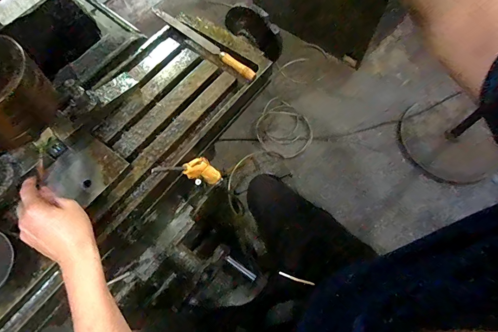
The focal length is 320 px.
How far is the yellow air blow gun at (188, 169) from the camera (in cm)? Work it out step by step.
Edge pixels: (152, 169), (219, 183)
Real span ≈ 12.4 cm
Span in pixels = sqrt((219 - 152)^2 + (183 - 169)^2) = 68 px
Distance from the camera = focal length * real span / span in pixels = 320 * 12.4 / 68 = 58.4 cm
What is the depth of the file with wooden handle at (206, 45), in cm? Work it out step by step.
Edge pixels: (152, 10), (255, 78)
Real span ≈ 25.2 cm
Span in pixels = sqrt((255 - 152)^2 + (78 - 10)^2) = 123 px
Distance from the camera = focal length * real span / span in pixels = 320 * 25.2 / 123 = 65.6 cm
